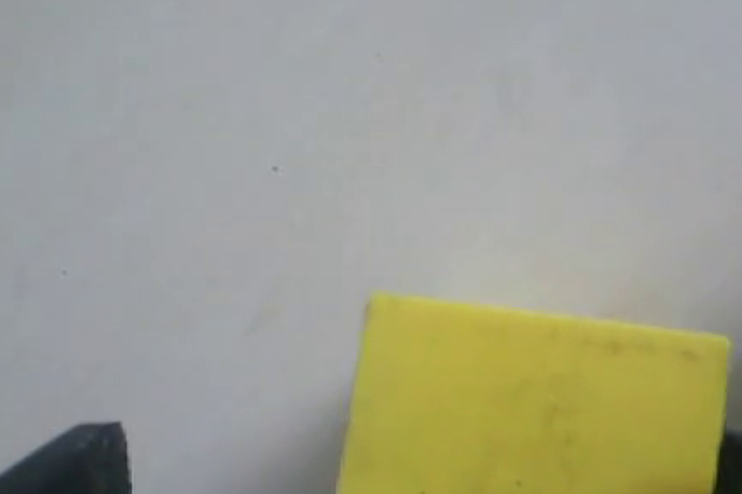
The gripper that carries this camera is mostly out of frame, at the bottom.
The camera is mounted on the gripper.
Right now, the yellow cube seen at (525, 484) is 1.9 cm from the gripper tips.
